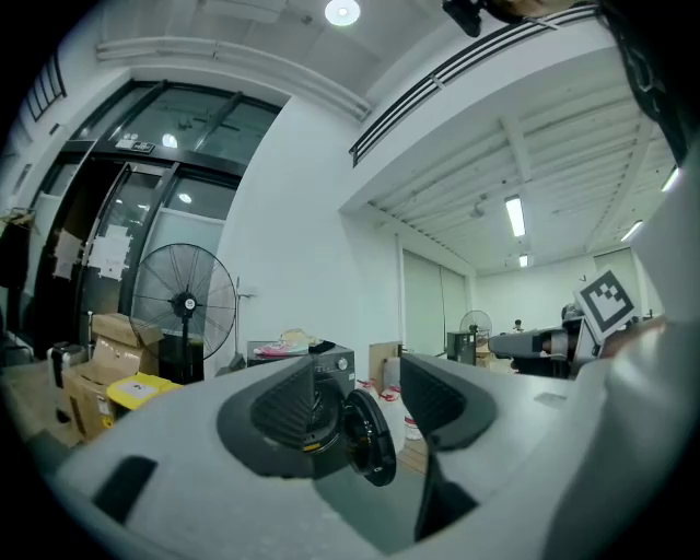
- How far is point (409, 161) from me, looking through this camera?
- Maybe 1.28 metres.
- Which has more distance from the camera: point (420, 185) or point (339, 411)?
- Point (420, 185) lies farther out.
- Say how far point (293, 163) is from point (341, 160).
- About 0.86 metres.
- Which one is less deep in the scene, point (293, 163) or point (341, 160)?
- Point (293, 163) sits closer.
- camera distance: point (406, 212) less than point (378, 363)?
- No.
- What's the 3D distance point (406, 212) to point (409, 161)?
- Best guess: 1.17 metres.
